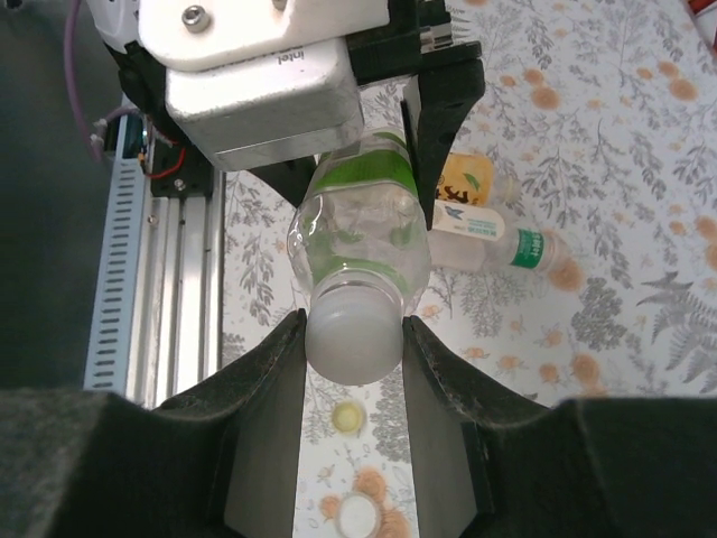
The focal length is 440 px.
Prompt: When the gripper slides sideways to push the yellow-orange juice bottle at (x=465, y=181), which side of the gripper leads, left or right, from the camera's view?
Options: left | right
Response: right

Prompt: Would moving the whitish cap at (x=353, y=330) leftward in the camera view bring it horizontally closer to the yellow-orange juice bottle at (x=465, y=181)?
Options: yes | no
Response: no

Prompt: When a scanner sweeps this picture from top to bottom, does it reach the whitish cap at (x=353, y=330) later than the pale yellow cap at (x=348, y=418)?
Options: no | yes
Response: no

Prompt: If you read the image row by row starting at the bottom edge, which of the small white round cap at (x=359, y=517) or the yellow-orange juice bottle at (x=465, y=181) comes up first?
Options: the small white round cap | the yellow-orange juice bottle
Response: the small white round cap

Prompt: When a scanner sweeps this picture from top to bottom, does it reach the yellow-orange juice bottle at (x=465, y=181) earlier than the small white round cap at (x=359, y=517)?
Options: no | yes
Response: yes

